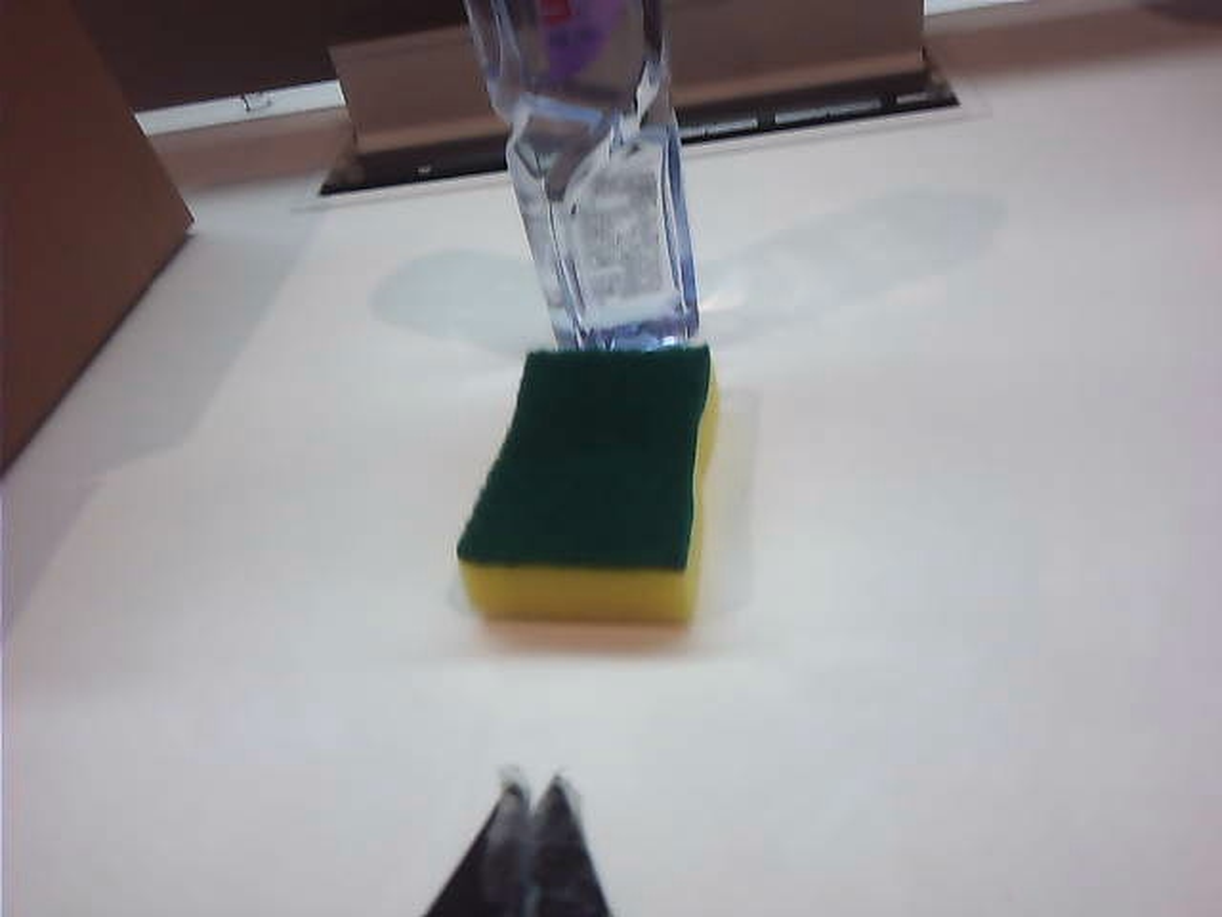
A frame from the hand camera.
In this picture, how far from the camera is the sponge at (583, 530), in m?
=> 0.258 metres
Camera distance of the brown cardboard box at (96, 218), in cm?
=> 42.6 centimetres
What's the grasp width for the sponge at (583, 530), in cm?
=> 6.7 centimetres
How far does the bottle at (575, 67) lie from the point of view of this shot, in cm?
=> 26.7 centimetres
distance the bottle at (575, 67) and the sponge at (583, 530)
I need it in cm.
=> 14.1 centimetres
